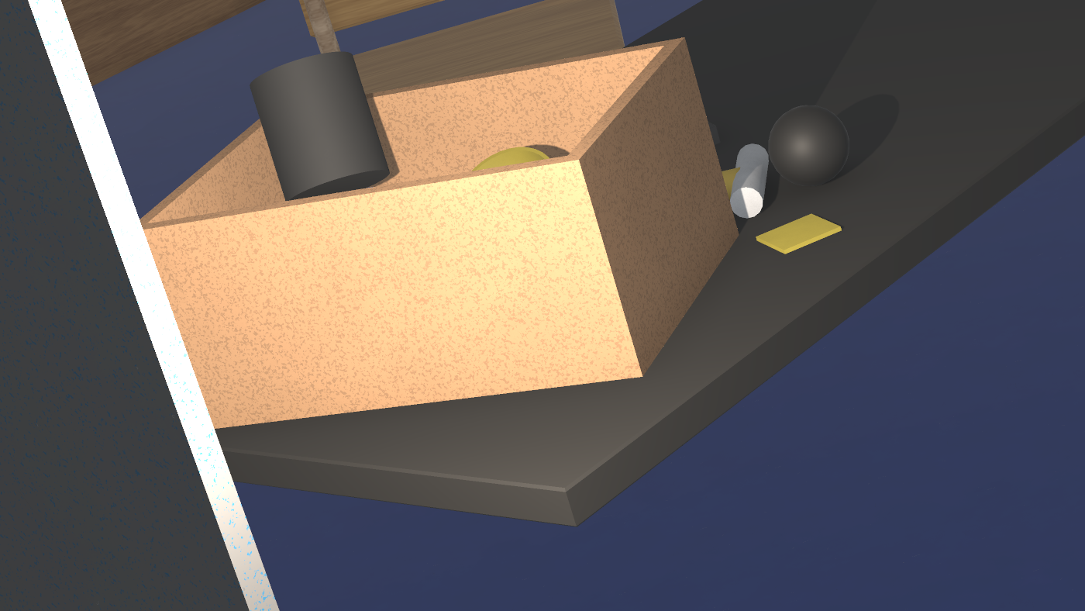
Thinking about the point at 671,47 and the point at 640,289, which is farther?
the point at 671,47

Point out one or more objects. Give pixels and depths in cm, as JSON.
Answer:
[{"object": "tile", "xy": [798, 233], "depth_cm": 207.0}]

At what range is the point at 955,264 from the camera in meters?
3.641

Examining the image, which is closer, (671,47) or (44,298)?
(44,298)

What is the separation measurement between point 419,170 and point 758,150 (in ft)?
0.948

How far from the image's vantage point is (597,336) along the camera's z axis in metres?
1.895

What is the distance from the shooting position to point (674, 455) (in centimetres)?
331.4

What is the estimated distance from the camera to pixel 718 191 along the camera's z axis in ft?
6.846

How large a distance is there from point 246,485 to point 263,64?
2.458m

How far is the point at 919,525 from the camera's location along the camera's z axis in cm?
294.8

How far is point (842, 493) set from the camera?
3.079m

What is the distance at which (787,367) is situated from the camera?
347.2cm

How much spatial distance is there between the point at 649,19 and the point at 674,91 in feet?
10.977

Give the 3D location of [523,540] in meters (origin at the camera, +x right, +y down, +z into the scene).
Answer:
(-0.023, 0.287, 3.206)

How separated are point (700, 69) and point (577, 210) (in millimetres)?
765

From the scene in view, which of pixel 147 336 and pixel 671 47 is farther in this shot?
pixel 671 47

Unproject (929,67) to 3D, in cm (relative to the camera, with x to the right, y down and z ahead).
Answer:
(35.1, -21.5, 238.5)

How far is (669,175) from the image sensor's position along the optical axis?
1.995 metres
